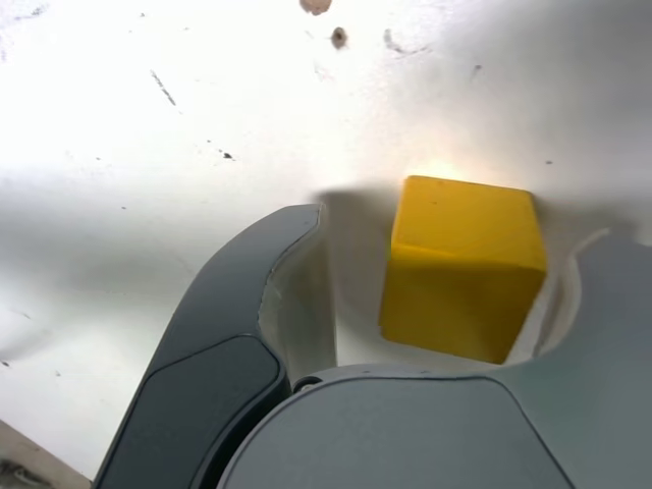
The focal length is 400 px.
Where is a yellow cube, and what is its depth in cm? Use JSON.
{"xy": [464, 266], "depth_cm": 10.5}
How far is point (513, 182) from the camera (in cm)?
12.9
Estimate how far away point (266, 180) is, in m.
0.154
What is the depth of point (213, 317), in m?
0.081
